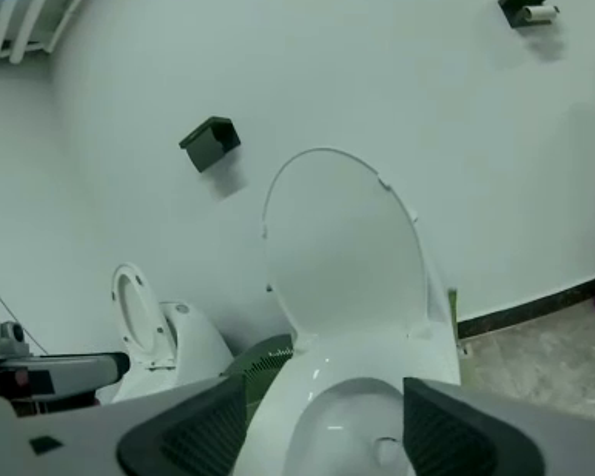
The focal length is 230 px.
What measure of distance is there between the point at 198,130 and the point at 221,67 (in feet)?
0.859

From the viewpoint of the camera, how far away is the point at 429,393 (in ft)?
0.217

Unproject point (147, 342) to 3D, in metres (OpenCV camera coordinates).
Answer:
(-0.607, 0.398, 0.791)

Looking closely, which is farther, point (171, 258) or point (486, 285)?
point (171, 258)

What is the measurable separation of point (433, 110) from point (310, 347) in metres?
0.723

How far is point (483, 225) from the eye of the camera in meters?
0.604

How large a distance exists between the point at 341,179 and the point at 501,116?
1.802 feet

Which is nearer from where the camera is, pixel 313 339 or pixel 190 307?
pixel 313 339

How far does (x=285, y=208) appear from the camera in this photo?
0.525 m

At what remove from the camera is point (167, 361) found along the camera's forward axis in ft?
2.329

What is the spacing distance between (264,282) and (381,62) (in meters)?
0.882

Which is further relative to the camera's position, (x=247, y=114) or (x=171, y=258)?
(x=171, y=258)

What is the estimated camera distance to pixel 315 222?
0.497 meters

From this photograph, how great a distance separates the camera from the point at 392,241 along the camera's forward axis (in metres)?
0.428

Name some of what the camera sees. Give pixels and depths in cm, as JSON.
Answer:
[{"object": "lid", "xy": [342, 250], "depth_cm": 47.5}]

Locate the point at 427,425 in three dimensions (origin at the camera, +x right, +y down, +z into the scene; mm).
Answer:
(46, 68, 60)

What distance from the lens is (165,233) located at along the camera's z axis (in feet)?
3.539

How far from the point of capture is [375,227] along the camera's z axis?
0.441 metres
